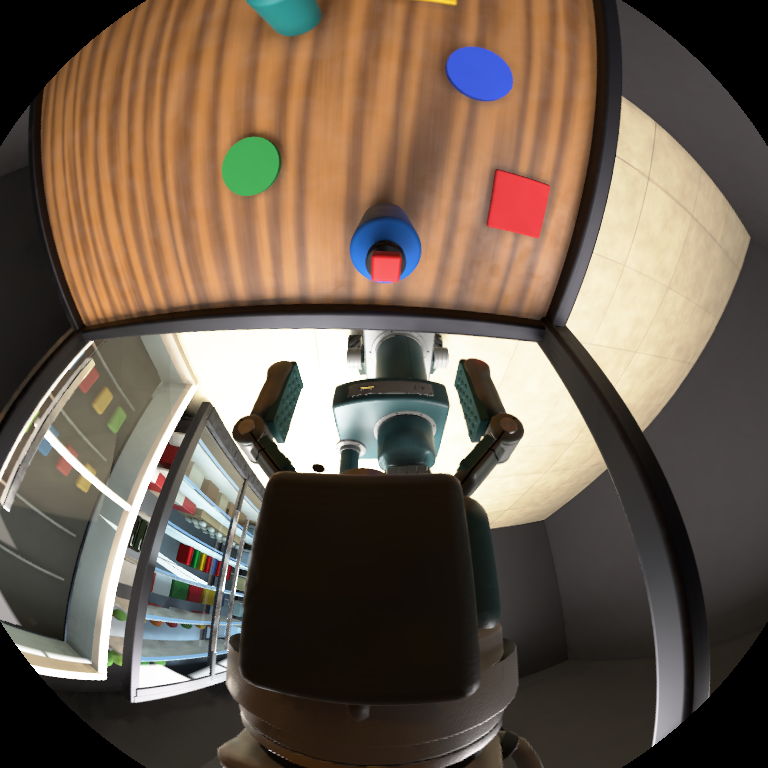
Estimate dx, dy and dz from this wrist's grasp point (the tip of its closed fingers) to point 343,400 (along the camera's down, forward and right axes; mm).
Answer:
(45, 528, -95)

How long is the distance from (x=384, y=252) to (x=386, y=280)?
0.071ft

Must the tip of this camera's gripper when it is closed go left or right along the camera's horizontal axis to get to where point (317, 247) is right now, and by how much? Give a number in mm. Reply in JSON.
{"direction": "left", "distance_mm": 95}

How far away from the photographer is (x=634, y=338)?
1.420 metres

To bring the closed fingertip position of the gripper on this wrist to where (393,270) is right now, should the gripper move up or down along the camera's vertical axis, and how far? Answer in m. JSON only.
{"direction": "up", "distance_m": 0.078}

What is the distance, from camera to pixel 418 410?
2.146ft

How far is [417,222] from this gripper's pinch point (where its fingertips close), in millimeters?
311

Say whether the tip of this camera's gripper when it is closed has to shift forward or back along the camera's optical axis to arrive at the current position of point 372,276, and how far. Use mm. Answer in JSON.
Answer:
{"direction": "forward", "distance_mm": 73}

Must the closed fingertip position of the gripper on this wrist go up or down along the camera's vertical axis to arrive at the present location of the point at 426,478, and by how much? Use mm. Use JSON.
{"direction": "down", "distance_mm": 20}

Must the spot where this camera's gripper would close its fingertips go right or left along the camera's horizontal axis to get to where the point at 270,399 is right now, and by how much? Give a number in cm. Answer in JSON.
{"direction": "left", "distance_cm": 4.0}

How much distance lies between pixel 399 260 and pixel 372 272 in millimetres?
22

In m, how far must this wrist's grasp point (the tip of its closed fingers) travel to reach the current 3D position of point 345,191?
0.317

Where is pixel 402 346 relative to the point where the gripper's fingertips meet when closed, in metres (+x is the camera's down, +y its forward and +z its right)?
(-0.116, 0.760, 0.063)

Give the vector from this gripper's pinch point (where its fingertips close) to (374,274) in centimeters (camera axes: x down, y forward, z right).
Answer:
(-7.6, 7.1, -0.4)

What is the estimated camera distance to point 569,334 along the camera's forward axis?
15.42 inches

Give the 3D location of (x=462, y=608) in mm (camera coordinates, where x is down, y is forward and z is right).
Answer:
(28, 25, 10)

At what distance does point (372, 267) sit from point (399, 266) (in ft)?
0.065

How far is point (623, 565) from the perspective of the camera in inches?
81.05

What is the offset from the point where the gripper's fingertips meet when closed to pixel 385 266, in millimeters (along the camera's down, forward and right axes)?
(-80, 67, 4)

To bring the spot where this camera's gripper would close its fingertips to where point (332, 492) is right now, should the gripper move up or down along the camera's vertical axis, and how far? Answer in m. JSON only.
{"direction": "down", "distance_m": 0.022}
